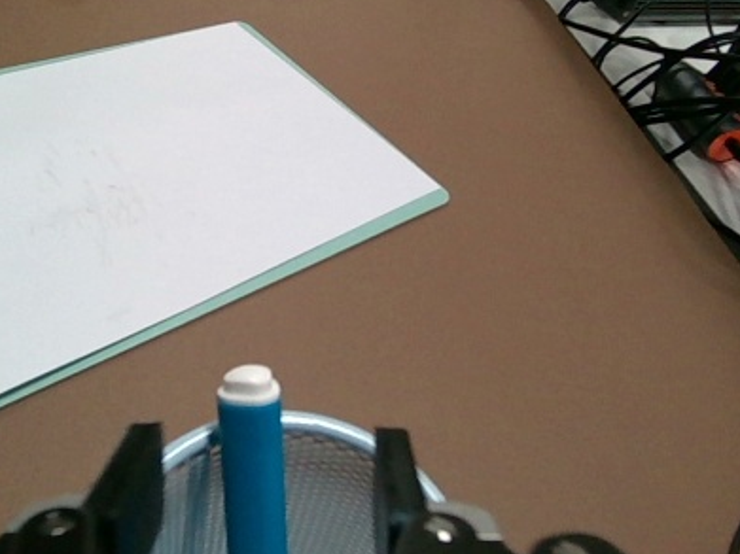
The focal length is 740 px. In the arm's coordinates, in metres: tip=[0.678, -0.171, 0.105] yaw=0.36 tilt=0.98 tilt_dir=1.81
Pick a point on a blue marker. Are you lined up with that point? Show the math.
Blue marker: pixel (256, 520)
Where the gripper would land, going straight down: (272, 468)
Offset right in the picture ≈ -0.002 m
Offset up in the picture ≈ -0.011 m
Picture right, in the arm's axes = (cos(yaw), sin(yaw)) = (cos(0.36), sin(0.36)) = (0.936, 0.352)
Picture up, in the arm's axes = (-sin(yaw), cos(yaw)) = (-0.352, 0.936)
Move = offset right * picture right + offset up * picture up = -0.002 * (0.936, 0.352) + (-0.011) * (-0.352, 0.936) = (0.002, -0.011) m
New position = tip + move = (0.678, -0.171) + (0.002, -0.011) = (0.680, -0.182) m
Distance to move = sqrt(0.002^2 + (-0.011)^2) = 0.011 m
Lined up (within 0.02 m)? 0.011 < 0.02, so yes
